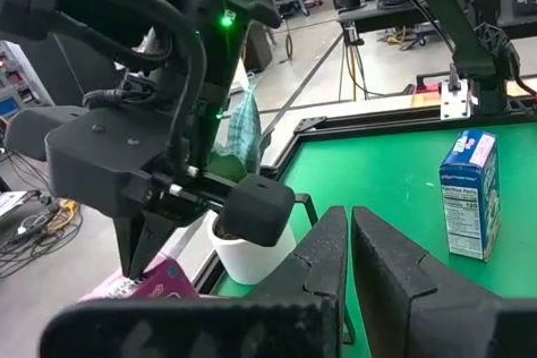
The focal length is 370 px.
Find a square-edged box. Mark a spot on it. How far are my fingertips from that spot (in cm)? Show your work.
Where the fingertips would meet: at (348, 221), depth ≈ 11.0 cm
Square-edged box: at (468, 169), depth ≈ 35.0 cm
Ahead = object depth − fingertip depth = 35.0 − 11.0 = 24.0 cm
Right of the fingertips ≈ 13.7 cm
Down from the fingertips ≈ -0.8 cm
Distance = √(ahead² + right² + down²) = √(24.0² + 13.7² + (-0.8)²) = 27.6 cm
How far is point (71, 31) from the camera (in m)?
0.172
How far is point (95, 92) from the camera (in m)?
0.209
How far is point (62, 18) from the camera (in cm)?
16.6
